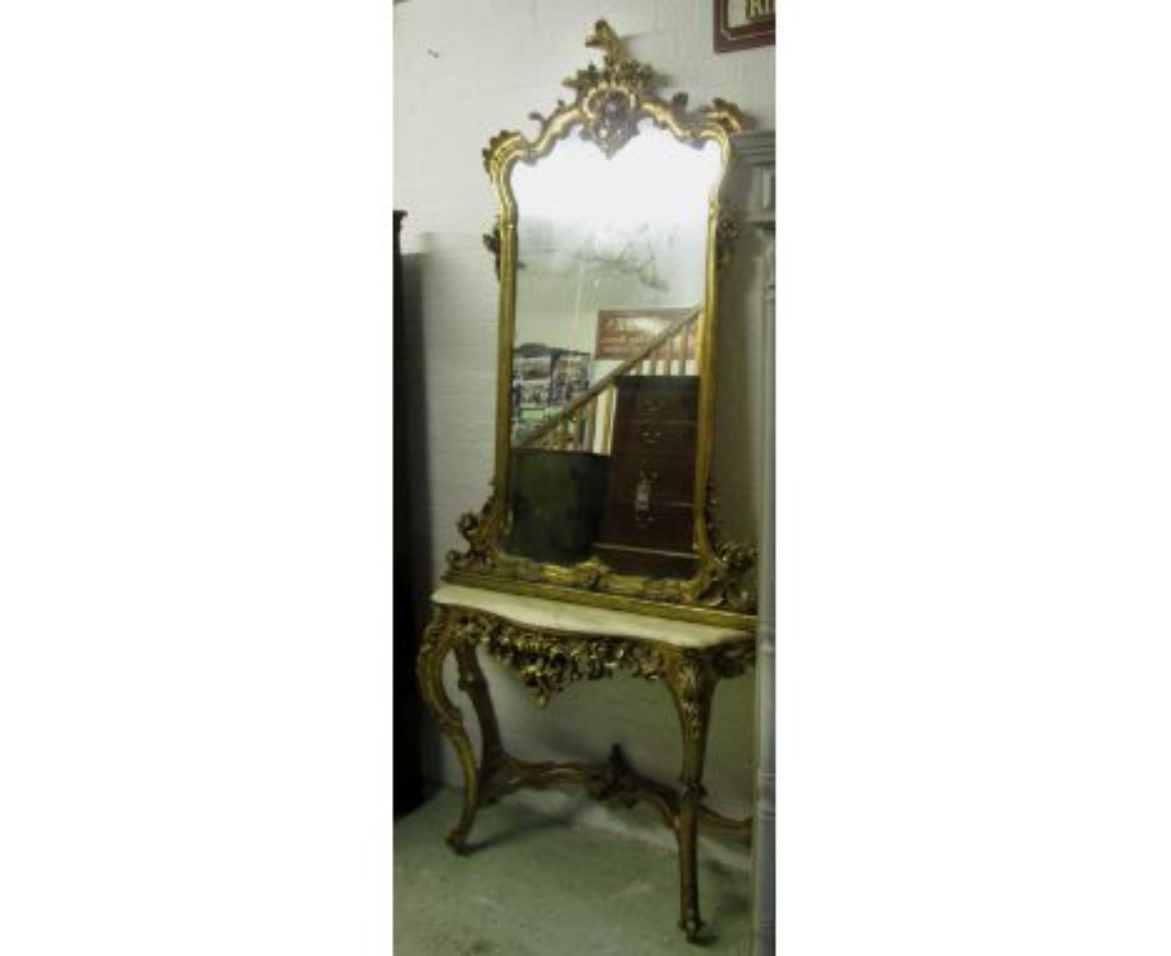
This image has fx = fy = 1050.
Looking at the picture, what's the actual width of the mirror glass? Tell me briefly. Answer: The mirror glass has a width of 60 cm.
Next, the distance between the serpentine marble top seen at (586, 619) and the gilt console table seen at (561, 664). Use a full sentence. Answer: The real-world distance between the serpentine marble top seen at (586, 619) and the gilt console table seen at (561, 664) is approximately 17 cm.
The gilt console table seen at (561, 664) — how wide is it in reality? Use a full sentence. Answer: Side to side, the width of the gilt console table seen at (561, 664) is about 119 cm.
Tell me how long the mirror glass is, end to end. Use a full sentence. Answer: Measured end to end, the mirror glass is approximately 146 cm.
